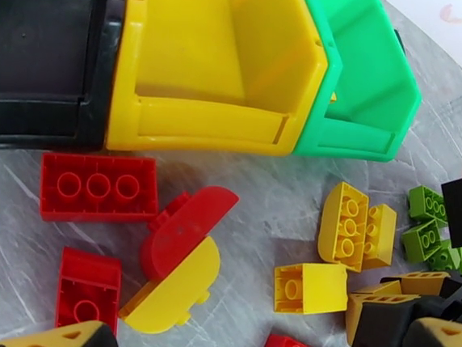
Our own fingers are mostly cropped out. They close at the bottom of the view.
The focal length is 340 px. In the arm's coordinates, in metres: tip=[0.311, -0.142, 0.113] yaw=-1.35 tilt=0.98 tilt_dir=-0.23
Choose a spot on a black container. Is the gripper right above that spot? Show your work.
Black container: pixel (22, 45)
Where the gripper would land: (180, 324)
Gap right in the image ≈ -0.123 m
Gap up in the image ≈ 0.152 m
Image right, in the arm's axes = (cos(yaw), sin(yaw)) = (cos(-1.35), sin(-1.35)) = (0.219, -0.976)
Image up, in the arm's axes = (-sin(yaw), cos(yaw)) = (0.976, 0.219)
Move = gap right × image right + gap up × image up = -0.123 × (0.219, -0.976) + 0.152 × (0.976, 0.219) = (0.121, 0.153) m
New position = tip + move = (0.311, -0.142) + (0.121, 0.153) = (0.432, 0.011) m
Length of the move = √(0.121² + 0.153²) = 0.195 m
Lined up (within 0.02 m)? 0.195 ≥ 0.02, so no
